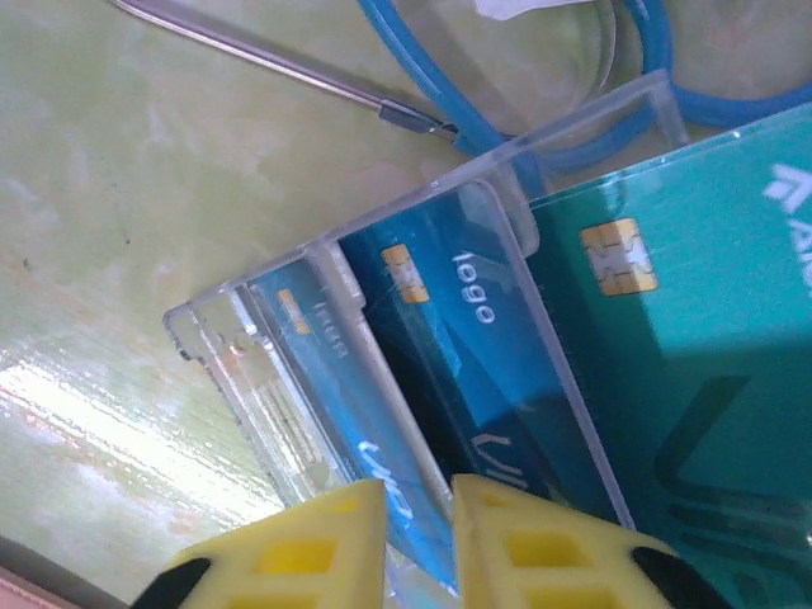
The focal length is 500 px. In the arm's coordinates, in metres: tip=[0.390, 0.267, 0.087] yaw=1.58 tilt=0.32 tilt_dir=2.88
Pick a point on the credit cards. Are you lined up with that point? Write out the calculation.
Credit cards: pixel (438, 368)
Going straight down, the gripper lands at: (417, 491)
Gap right in the image ≈ 0.004 m
Gap up in the image ≈ 0.026 m
Image right, in the arm's axes = (cos(yaw), sin(yaw)) = (cos(1.58), sin(1.58)) = (-0.009, 1.000)
Image up, in the arm's axes = (-sin(yaw), cos(yaw)) = (-1.000, -0.009)
Move = gap right * image right + gap up * image up = 0.004 * (-0.009, 1.000) + 0.026 * (-1.000, -0.009) = (-0.026, 0.004) m
Target = tip + move = (0.390, 0.267) + (-0.026, 0.004) = (0.364, 0.271) m
Distance to move = sqrt((-0.026)^2 + 0.004^2) = 0.026 m
Lined up (within 0.02 m)? 0.026 >= 0.02, so no
